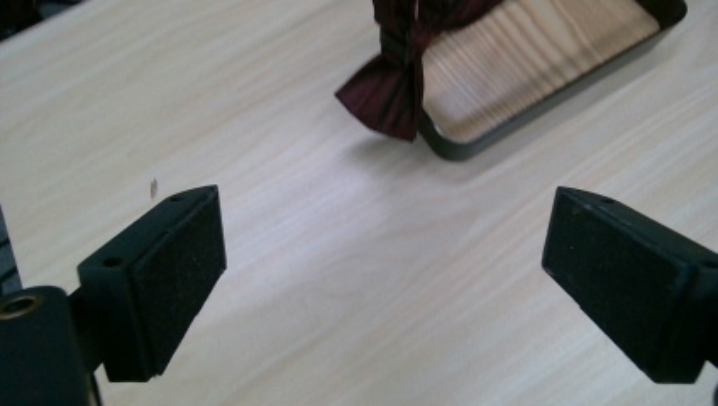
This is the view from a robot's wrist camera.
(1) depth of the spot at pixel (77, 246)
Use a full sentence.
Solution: In this image, the depth of the spot at pixel (77, 246) is roughly 26.3 cm.
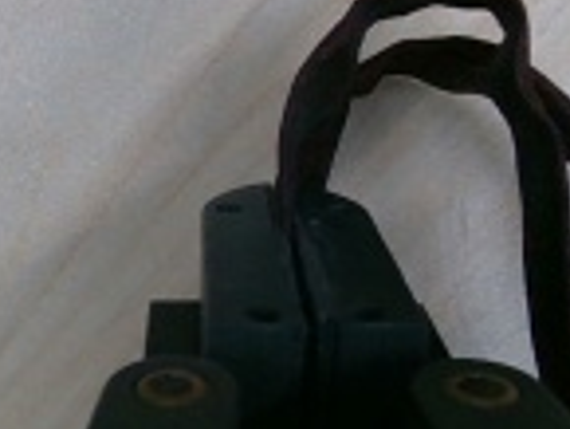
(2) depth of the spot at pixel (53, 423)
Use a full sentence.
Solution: In this image, the depth of the spot at pixel (53, 423) is roughly 11.2 cm.
